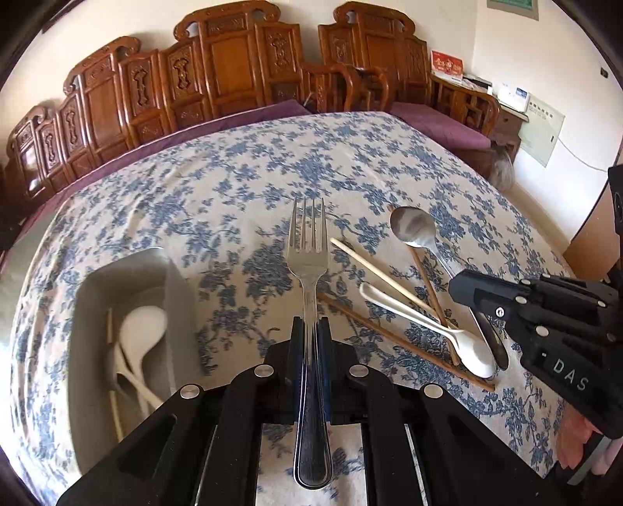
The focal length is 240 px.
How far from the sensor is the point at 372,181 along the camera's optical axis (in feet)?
1.082

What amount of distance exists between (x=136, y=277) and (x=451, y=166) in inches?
20.72

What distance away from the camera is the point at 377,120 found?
0.523 meters

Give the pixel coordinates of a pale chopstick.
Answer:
(116, 415)

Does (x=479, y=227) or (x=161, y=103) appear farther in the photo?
(x=161, y=103)

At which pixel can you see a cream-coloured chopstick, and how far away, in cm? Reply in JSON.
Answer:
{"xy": [381, 276], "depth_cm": 22.3}

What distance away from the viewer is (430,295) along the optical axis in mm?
210

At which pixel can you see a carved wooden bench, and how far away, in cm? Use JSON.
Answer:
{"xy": [234, 69], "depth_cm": 81.3}

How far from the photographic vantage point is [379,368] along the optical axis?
0.171m

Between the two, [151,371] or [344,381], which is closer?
[344,381]

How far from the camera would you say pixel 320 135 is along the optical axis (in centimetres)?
44.2

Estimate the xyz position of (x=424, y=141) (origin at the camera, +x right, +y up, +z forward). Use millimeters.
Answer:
(259, 282, 449)

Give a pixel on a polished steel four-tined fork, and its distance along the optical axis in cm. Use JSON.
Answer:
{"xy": [307, 264], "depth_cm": 14.9}

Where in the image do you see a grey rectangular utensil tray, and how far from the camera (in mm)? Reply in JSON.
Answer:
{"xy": [178, 296], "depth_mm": 173}

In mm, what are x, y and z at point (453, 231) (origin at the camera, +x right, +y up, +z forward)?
(182, 42, 265)

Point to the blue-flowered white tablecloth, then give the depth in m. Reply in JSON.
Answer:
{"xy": [241, 175], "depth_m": 0.347}

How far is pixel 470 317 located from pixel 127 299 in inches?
14.20

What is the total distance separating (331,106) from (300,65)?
1.412 ft

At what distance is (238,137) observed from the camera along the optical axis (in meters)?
0.453

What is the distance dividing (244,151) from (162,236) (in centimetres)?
23.5

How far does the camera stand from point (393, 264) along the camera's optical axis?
23.5 cm

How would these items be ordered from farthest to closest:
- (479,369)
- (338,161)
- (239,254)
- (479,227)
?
(338,161) → (479,227) → (239,254) → (479,369)

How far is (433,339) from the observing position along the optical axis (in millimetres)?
184
